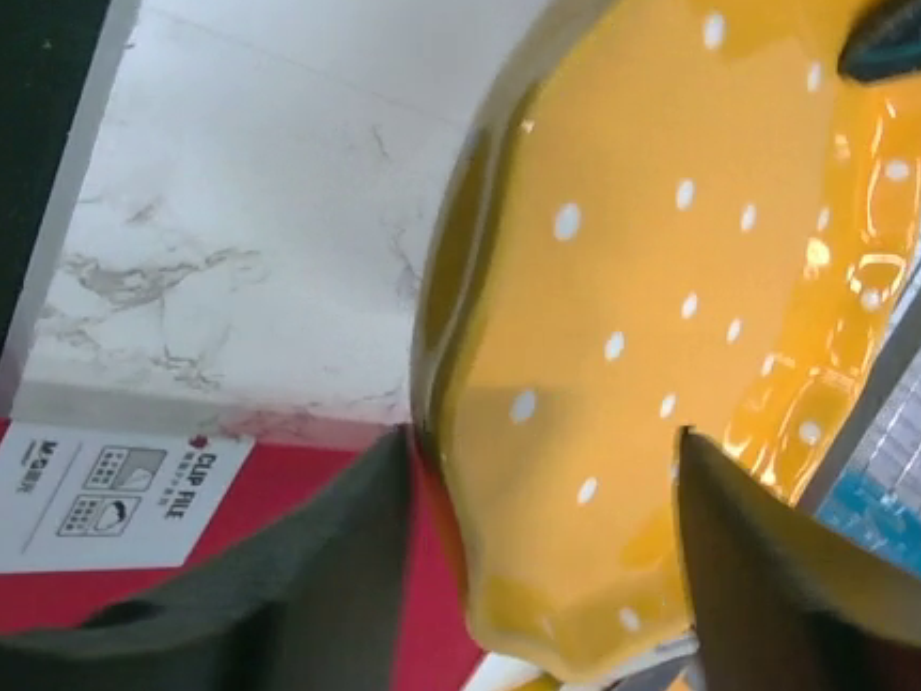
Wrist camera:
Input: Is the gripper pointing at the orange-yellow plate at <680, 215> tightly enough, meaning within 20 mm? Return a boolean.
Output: false
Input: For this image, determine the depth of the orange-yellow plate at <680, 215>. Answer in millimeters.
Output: 188 mm
